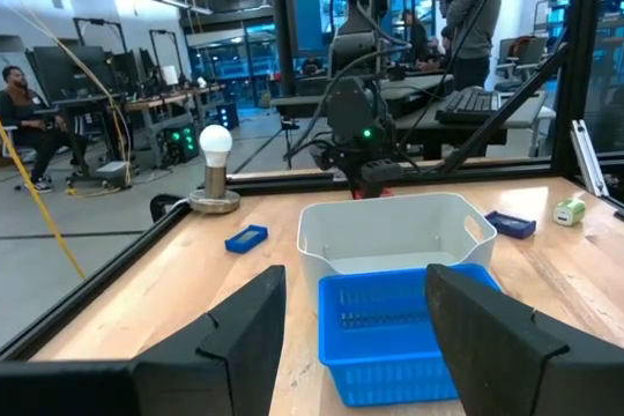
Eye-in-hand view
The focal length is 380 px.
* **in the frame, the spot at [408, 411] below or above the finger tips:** below
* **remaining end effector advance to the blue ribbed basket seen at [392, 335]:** 19.2 centimeters
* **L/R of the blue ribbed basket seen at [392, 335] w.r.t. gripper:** right
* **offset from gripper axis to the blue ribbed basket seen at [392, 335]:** 5.7 centimeters right / 17.2 centimeters down
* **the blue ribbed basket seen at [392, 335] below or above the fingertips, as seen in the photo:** below
